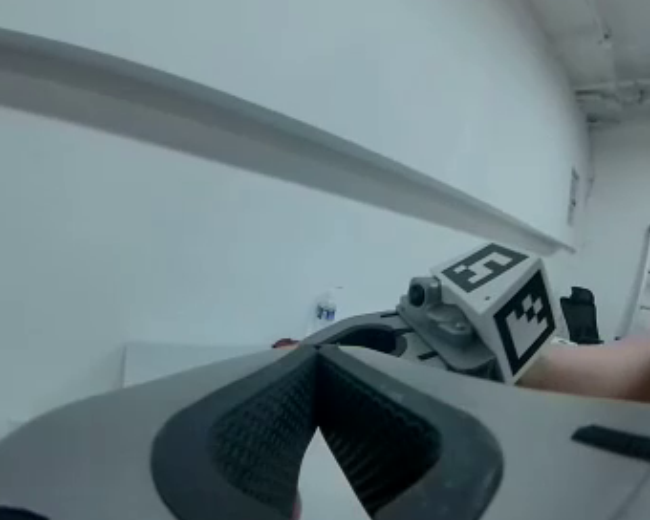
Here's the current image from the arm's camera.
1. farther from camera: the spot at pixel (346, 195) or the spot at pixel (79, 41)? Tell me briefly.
The spot at pixel (346, 195).
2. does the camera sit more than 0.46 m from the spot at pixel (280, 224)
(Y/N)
Y
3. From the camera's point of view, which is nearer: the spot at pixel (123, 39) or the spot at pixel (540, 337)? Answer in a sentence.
That would be the spot at pixel (540, 337).
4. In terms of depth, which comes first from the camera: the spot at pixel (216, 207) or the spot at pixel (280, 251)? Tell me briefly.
Should be the spot at pixel (216, 207).
